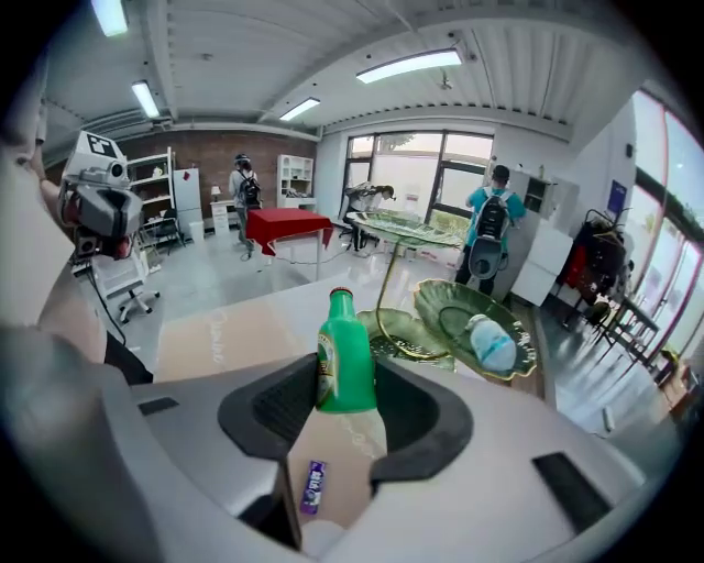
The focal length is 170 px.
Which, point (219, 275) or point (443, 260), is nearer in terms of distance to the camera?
point (219, 275)

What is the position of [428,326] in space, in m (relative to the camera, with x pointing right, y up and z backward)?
(0.098, -0.060, -0.191)

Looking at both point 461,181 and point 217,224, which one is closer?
point 461,181

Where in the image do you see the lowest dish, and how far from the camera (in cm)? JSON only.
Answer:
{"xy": [400, 338], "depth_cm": 36.8}

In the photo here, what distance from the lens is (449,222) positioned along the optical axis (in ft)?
9.433

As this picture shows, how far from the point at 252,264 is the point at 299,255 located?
2.490 feet

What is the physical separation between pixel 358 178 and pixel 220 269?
3.893 meters

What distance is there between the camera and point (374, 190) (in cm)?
243.8

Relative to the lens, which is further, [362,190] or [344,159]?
[344,159]

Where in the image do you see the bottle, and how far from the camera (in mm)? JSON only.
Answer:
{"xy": [347, 365], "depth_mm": 90}

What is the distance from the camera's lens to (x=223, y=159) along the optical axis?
2.937m

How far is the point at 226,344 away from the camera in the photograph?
0.988ft

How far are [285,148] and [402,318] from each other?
5355 millimetres

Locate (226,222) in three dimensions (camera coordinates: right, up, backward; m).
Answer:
(-2.893, 1.290, -3.293)

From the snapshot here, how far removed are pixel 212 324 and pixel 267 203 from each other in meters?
4.895

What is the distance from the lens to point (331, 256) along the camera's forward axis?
279.6 cm

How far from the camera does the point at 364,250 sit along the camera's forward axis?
130.27 inches

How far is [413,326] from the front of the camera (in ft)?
1.256

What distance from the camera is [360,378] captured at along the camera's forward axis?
0.087m
